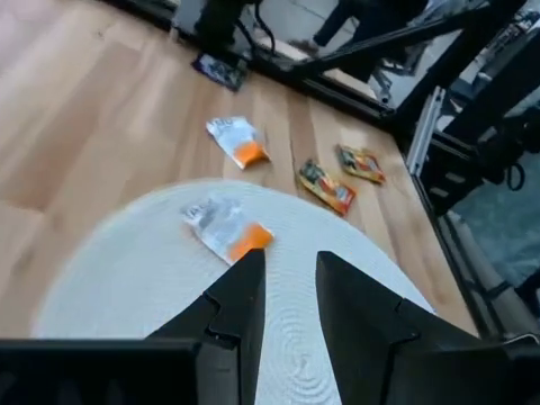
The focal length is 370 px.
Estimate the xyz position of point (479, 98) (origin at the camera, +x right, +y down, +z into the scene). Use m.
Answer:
(1.331, -0.661, 2.322)

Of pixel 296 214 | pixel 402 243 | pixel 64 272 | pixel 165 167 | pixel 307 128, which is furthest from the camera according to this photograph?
pixel 307 128

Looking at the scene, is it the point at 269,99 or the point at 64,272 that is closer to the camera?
the point at 64,272

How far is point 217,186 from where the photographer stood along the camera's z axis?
1.200 feet

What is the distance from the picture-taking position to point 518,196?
2.226m

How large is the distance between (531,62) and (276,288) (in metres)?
2.520

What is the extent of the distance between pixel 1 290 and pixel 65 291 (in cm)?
3.5

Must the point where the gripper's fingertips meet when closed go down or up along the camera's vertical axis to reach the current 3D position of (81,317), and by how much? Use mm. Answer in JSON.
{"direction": "down", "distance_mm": 53}

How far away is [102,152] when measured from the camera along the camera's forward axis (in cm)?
32.7

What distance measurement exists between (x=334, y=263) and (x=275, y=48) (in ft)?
1.915

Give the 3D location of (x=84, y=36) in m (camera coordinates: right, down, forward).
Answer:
(-0.223, -0.200, 0.433)

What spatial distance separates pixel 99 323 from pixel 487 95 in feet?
8.644

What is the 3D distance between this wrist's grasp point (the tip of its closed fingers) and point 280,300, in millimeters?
209

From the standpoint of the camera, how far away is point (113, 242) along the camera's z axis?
27.2 centimetres

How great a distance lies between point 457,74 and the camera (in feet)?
1.942

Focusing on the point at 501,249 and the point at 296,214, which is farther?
the point at 501,249

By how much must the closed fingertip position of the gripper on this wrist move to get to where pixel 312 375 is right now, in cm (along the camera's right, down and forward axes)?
(2.3, 11.1, 16.6)

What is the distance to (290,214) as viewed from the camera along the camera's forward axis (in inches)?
15.30

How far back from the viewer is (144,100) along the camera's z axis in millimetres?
404

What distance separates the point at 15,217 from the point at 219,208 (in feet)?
0.531

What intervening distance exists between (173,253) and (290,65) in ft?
1.362

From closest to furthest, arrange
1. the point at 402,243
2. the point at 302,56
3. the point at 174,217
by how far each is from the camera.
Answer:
the point at 174,217 → the point at 402,243 → the point at 302,56

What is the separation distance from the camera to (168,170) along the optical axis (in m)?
0.350

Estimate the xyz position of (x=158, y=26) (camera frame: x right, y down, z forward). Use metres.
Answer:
(-0.165, -0.258, 0.531)

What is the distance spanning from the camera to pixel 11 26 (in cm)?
38.3

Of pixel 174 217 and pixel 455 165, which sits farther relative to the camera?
pixel 455 165

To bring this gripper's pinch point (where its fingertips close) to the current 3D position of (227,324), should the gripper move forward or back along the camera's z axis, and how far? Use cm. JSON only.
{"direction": "back", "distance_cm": 4.7}
